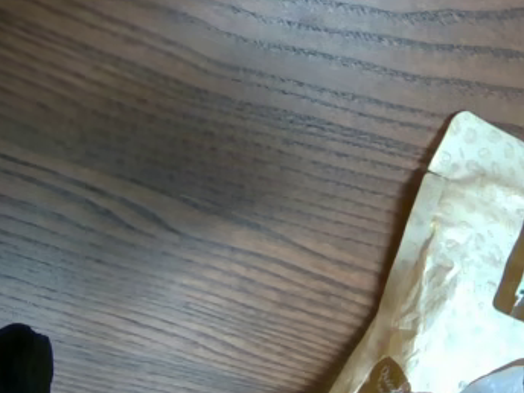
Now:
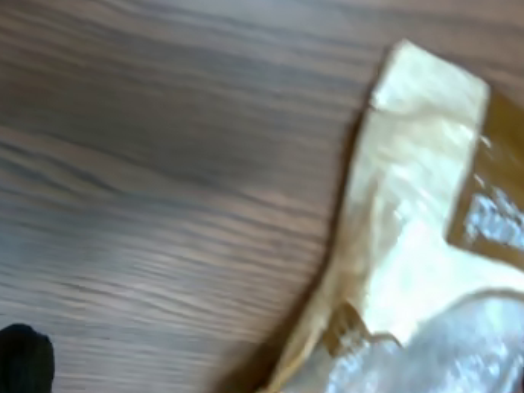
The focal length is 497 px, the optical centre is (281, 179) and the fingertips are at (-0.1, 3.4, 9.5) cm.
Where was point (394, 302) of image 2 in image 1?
[438, 362]
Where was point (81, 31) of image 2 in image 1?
[159, 85]
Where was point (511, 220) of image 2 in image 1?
out of view
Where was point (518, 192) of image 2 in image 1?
out of view
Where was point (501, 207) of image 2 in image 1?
out of view
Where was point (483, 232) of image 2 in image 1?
out of view
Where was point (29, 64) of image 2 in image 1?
[111, 113]
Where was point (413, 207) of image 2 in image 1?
[463, 270]
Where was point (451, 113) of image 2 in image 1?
[504, 180]
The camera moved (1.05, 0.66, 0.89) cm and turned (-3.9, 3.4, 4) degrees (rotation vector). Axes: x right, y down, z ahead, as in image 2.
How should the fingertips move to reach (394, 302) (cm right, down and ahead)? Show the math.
In image 1: (438, 362)
Lens distortion: small
Corrected for the turn = (438, 362) rotated by (3.9, -3.4, -4) degrees = (414, 312)
Disparity in x = 414 - 394 = 20 px
Pixels from centre = 414 - 281 = 133 px
Depth = (focal length * move right - pixels from centre * move ahead) / disparity = (497 * 1.05 - 133 * 0.89) / 20 = (521.85 - 118.37) / 20 = 403.48 / 20 = 20.2 cm
Right of the camera = (x - centre x) * depth / focal length = (394 - 281) * 20.2 / 497 = 4.6 cm
Down from the camera = (y - centre y) * depth / focal length = (302 - 179) * 20.2 / 497 = 5.0 cm
From the fingertips = (right, down, depth) - fingertips = (4.6, 5.0, 20.2) - (-0.1, 3.4, 9.5) = (4.7, 1.6, 10.7) cm
Between the fingers? no
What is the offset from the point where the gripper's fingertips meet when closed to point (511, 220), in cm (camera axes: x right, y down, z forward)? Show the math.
In image 1: out of view, so can't triangulate
Depth by eye ~ 20.0 cm
Right of the camera = (x - centre x) * depth / focal length = (511 - 281) * 20.0 / 497 = 9.3 cm
Down from the camera = (y - centre y) * depth / focal length = (220 - 179) * 20.0 / 497 = 1.6 cm
From the fingertips = (right, down, depth) - fingertips = (9.3, 1.6, 20.0) - (-0.1, 3.4, 9.5) = (9.4, -1.8, 10.5) cm
Between the fingers? no
